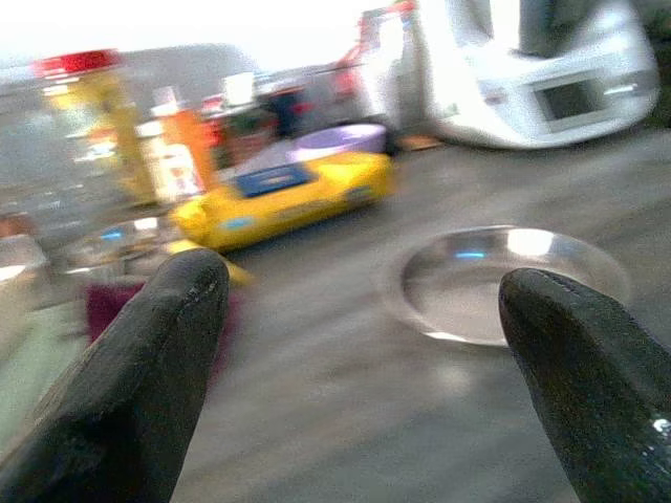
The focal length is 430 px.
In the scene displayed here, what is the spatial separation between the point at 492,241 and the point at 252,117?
43.5cm

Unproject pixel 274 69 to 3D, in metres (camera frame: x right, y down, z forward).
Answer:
(-0.115, -0.334, 0.780)

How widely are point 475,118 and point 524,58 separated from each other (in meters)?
0.12

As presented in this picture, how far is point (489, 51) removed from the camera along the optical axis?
0.63 metres

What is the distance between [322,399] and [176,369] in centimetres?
22.7

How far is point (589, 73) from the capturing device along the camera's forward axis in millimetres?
618

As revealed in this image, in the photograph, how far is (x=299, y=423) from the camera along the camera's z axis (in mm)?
268

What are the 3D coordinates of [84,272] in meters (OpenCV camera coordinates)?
(-0.291, 0.026, 0.487)

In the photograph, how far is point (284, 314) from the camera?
1.227 ft

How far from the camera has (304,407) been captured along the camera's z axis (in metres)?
0.28

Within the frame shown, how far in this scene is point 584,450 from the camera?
0.07m

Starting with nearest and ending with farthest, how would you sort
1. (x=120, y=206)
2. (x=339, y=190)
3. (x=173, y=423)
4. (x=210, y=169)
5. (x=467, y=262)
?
1. (x=173, y=423)
2. (x=467, y=262)
3. (x=339, y=190)
4. (x=210, y=169)
5. (x=120, y=206)

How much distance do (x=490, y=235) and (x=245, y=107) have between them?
45.6 centimetres

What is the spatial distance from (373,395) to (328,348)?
6.1 centimetres

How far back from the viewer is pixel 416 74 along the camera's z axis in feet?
2.60

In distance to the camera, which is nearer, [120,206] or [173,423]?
[173,423]

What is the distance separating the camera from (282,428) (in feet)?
0.88

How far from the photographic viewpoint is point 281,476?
238 mm

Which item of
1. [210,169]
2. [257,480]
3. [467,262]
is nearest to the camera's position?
[257,480]

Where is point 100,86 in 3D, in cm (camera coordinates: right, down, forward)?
(-35.7, -24.8, 63.8)

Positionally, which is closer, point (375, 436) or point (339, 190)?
point (375, 436)

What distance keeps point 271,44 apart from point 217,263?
783 millimetres

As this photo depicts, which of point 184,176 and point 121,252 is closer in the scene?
point 121,252
